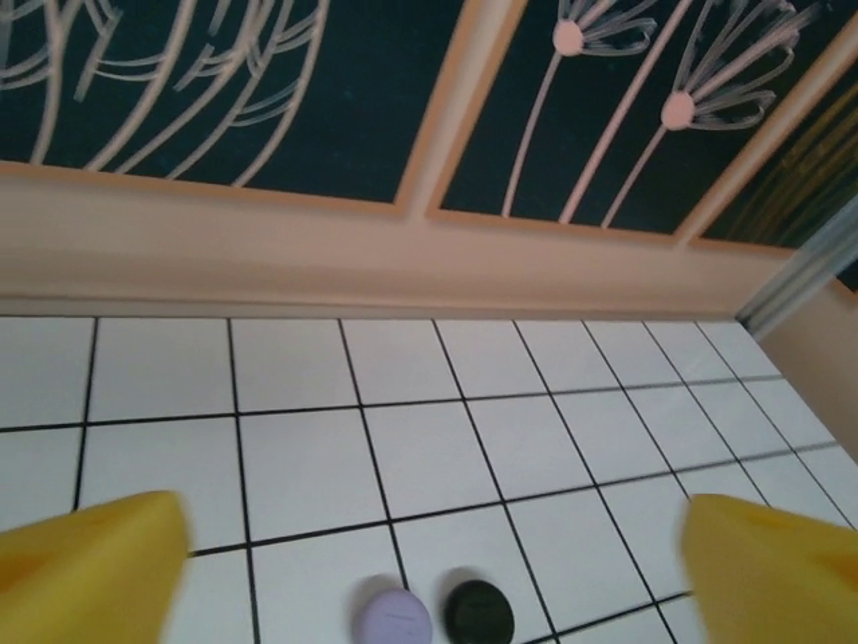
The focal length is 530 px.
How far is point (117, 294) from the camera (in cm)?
45.2
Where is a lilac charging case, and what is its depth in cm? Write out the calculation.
Pixel: (394, 617)
Endpoints: (359, 616), (429, 616)
Size in the image = 429 - 359 = 70 px
Real size: about 4.4 cm
Distance from the camera = focal length * real size / size in the image = 530 * 4.4 / 70 = 33.3 cm
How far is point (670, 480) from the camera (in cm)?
51.2
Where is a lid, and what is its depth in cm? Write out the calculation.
Pixel: (477, 611)
Endpoints: (445, 611), (511, 611)
Size in the image = 511 - 445 = 66 px
Real size: about 4.6 cm
Distance from the camera = focal length * real size / size in the image = 530 * 4.6 / 66 = 36.9 cm
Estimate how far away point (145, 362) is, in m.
0.41
